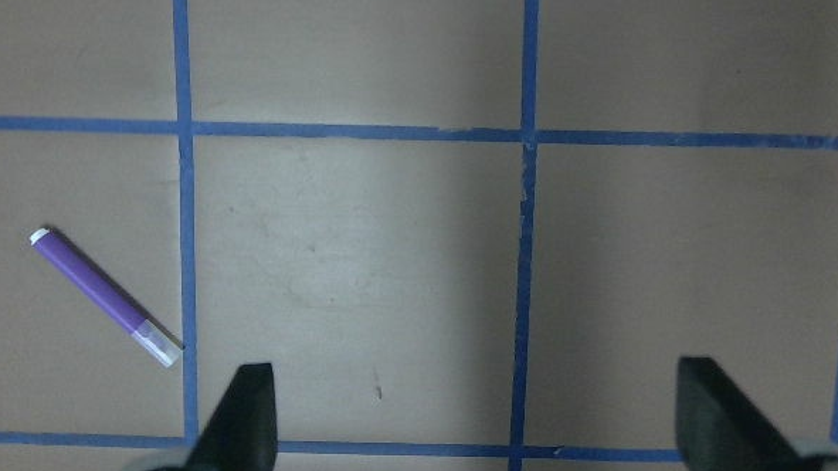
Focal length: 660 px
1. Would the hand remain short of the purple pen at pixel [46, 241] following a 20 cm forward move along its axis?
Yes
2. Test item: indicate whether the purple pen at pixel [46, 241] is located left or right of the gripper.
Left
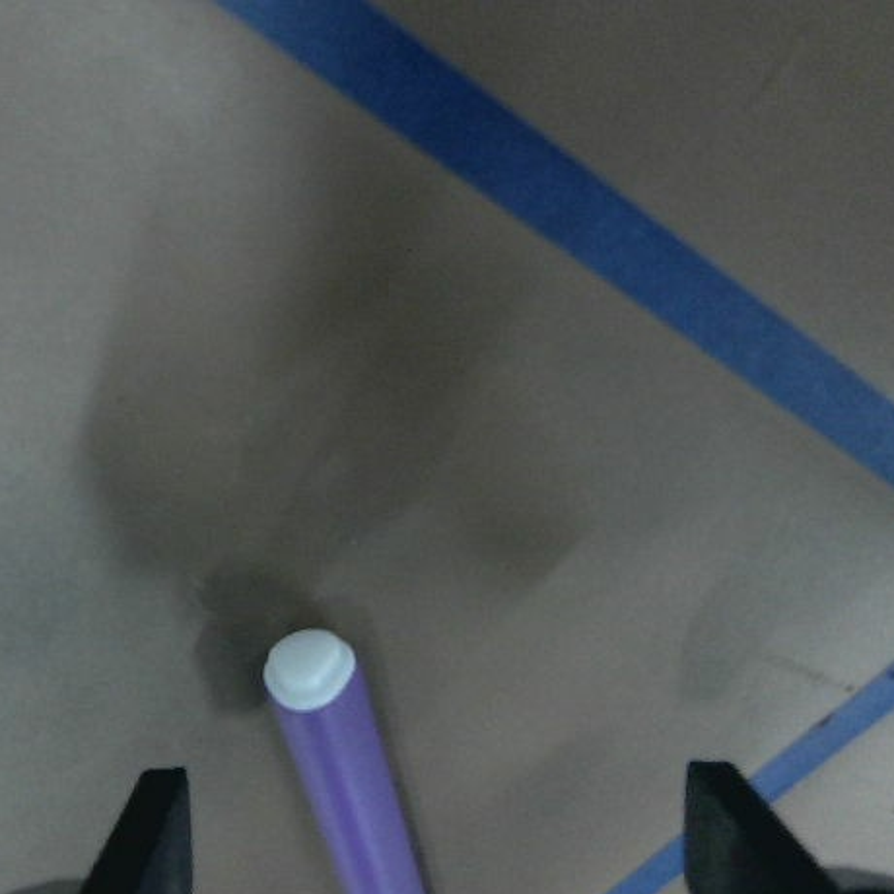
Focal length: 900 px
3. Test item: indicate whether the purple pen at pixel [315, 685] is located left or right of the gripper.
Left
